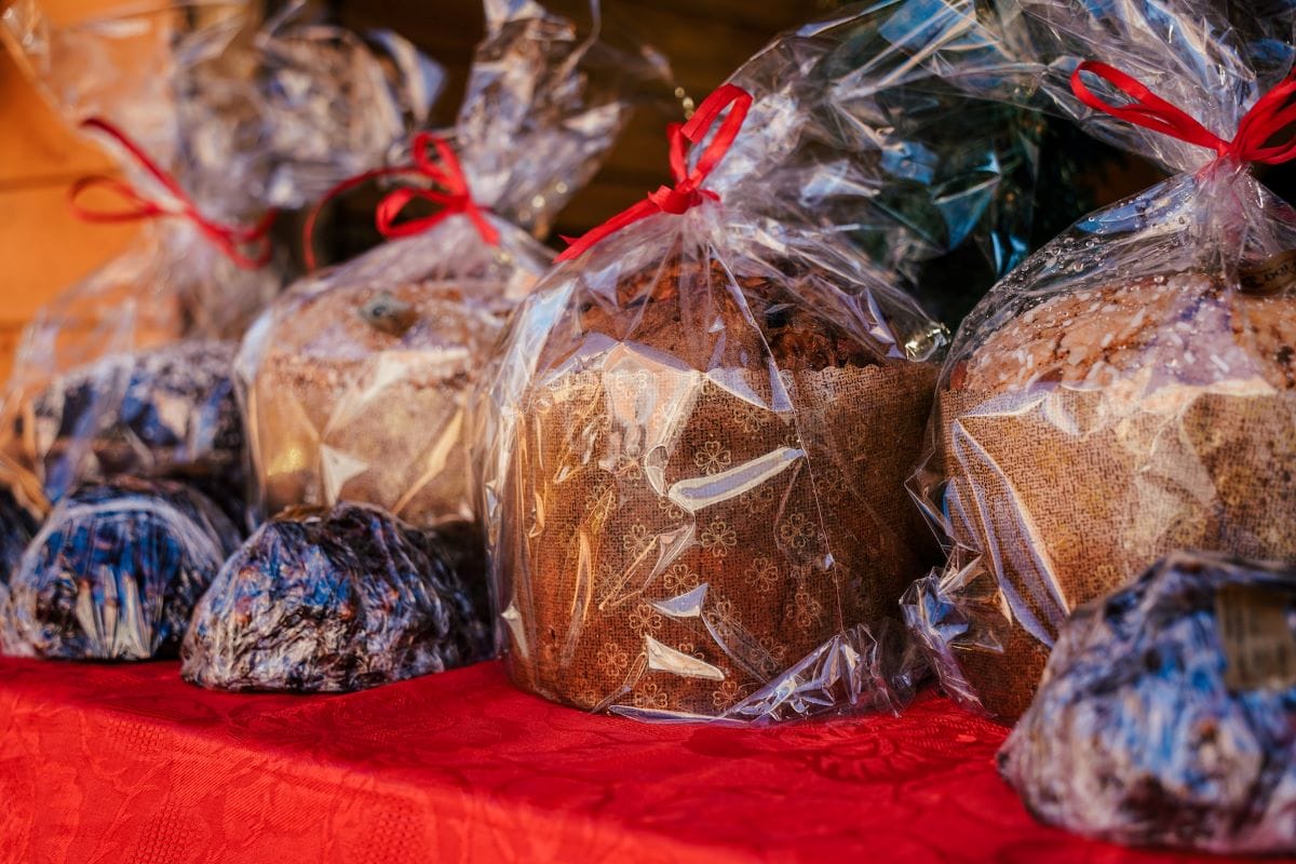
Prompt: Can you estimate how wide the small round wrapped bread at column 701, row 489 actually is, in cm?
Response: 17 cm, roughly.

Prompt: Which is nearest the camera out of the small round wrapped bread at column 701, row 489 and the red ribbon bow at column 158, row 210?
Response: The closer one is the small round wrapped bread.

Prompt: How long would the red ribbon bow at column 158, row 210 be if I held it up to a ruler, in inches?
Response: It comes to about 5 in.

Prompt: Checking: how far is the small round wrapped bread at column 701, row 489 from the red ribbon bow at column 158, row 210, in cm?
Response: About 52 cm, straight-line.

